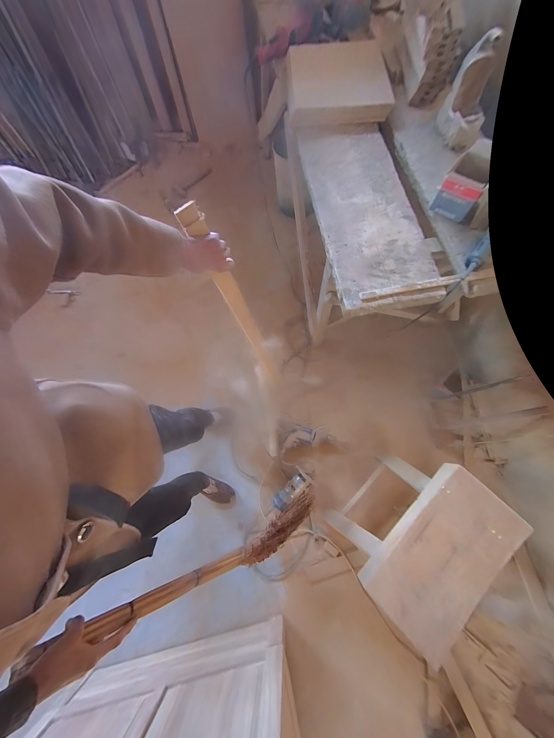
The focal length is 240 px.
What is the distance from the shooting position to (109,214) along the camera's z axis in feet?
1.09

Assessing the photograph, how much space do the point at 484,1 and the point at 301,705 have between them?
2869mm

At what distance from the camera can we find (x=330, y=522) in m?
1.06

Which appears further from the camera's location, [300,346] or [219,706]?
[300,346]

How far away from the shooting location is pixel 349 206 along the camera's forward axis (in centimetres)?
80.0

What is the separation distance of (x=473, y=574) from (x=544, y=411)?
0.63 meters

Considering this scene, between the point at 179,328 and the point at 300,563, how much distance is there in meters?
1.42

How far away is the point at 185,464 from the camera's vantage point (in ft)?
3.71

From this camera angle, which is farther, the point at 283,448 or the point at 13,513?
the point at 283,448

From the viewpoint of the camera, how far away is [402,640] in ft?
3.15

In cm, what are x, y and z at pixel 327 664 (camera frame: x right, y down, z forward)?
(22.2, 129.3, 104.7)

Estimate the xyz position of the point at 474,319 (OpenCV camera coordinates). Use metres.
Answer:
(0.909, -0.227, 1.101)

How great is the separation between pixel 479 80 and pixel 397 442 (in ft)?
4.60

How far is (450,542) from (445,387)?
68.6 cm

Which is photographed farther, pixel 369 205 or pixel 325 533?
pixel 325 533

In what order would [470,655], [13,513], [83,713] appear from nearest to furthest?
[13,513], [83,713], [470,655]

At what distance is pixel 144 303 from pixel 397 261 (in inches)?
58.13

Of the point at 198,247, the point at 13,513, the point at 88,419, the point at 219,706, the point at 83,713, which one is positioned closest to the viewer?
the point at 13,513

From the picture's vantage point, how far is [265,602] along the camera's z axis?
1.01 meters

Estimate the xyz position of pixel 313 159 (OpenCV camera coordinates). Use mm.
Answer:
(132, -755, 861)

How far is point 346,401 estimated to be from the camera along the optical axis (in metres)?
1.28

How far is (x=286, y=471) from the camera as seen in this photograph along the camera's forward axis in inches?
44.35

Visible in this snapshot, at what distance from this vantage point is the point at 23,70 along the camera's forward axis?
54.23 inches
